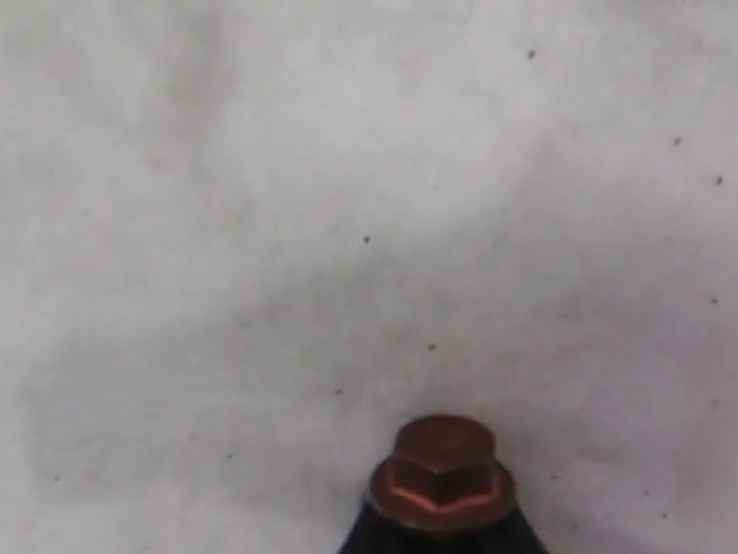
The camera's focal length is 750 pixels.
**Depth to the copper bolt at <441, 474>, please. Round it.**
11 cm

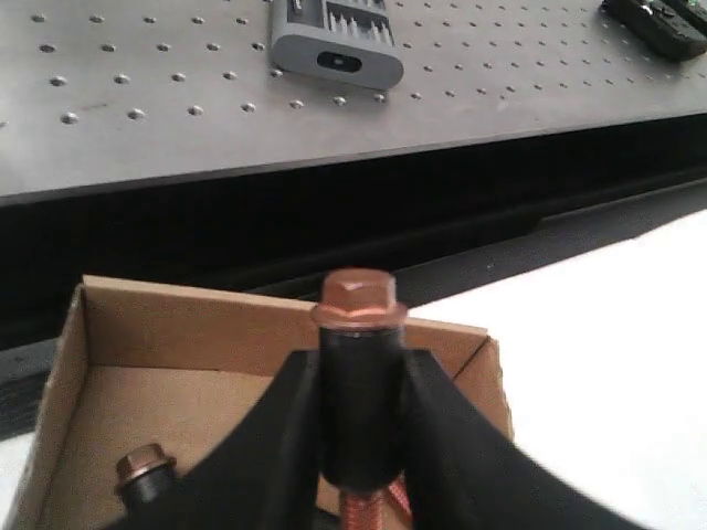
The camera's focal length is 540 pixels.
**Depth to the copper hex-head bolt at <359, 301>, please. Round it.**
10 cm

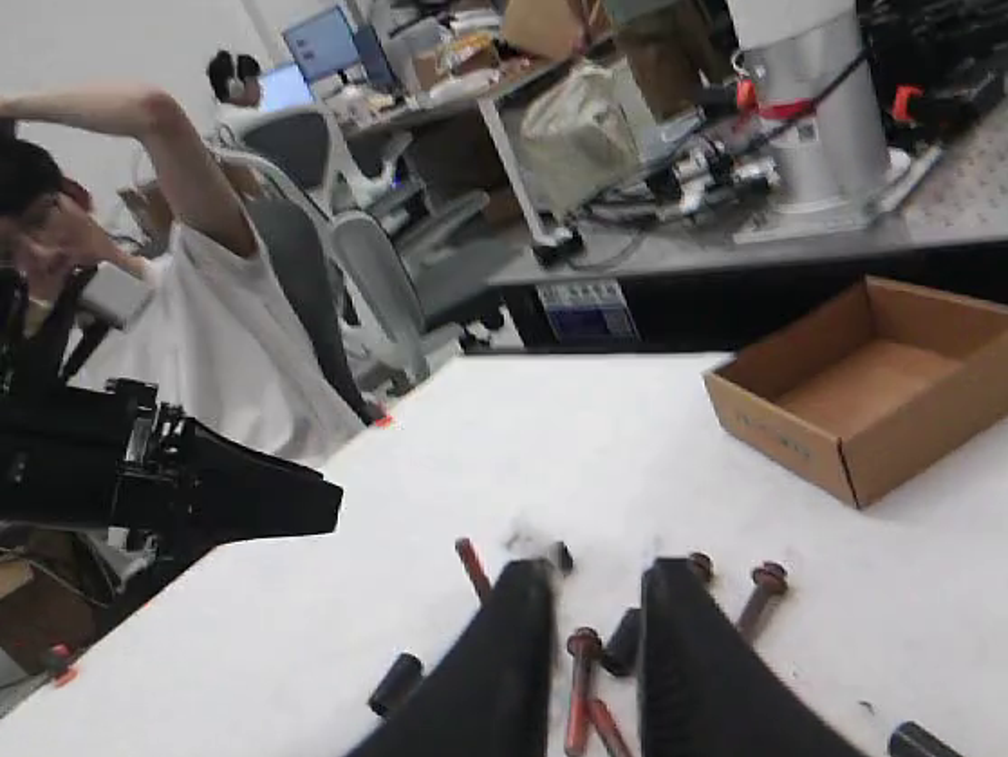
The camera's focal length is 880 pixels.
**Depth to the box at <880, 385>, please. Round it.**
61 cm

